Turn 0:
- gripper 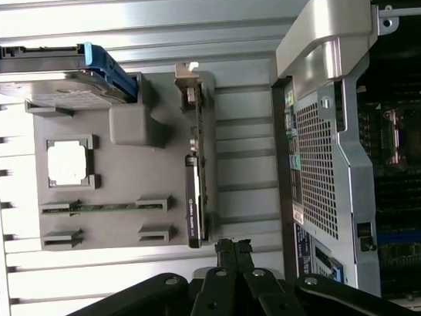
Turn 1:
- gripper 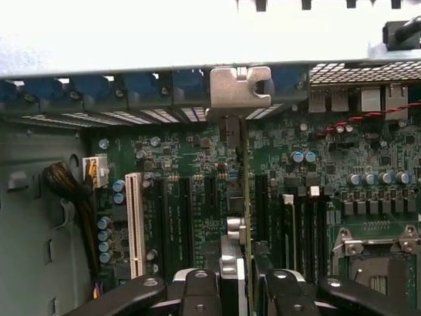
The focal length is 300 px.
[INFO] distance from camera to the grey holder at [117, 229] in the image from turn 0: 36.7 centimeters
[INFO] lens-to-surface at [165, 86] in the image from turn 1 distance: 13.5 centimeters
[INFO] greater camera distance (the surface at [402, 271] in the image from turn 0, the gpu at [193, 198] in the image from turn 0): the surface at [402, 271] in the image from turn 0
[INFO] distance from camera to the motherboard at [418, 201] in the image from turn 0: 34.8 centimeters
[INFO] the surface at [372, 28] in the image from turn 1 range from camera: 9.6 centimeters
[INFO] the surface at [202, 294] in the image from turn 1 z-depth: 9.5 centimeters
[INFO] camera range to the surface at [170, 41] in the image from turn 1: 9.6 centimeters
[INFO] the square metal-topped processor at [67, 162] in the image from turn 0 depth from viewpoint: 35.1 centimeters
